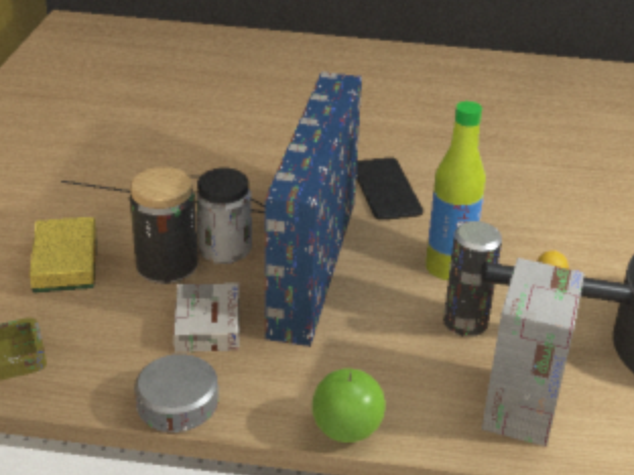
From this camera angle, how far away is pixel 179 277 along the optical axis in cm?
120.7

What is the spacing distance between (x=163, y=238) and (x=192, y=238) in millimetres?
40

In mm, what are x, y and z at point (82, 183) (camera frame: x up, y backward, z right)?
(75, -1378, -325)

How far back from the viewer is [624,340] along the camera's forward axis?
1.11 m

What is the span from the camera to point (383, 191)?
137.2 centimetres

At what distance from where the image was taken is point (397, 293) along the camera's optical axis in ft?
3.97

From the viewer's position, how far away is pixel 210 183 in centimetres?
120.0

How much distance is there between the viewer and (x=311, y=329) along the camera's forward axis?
112.0 centimetres

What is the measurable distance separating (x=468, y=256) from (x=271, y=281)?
8.54 inches

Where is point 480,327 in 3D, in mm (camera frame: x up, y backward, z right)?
(-104, -1140, 188)

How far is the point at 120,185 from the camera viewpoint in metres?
1.38

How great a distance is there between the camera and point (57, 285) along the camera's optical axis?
3.911ft

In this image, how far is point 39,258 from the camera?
1.20 metres

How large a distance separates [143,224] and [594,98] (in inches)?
33.13

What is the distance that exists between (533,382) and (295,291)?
27.4 cm

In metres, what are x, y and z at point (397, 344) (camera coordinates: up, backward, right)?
(-0.122, -1.138, 0.092)
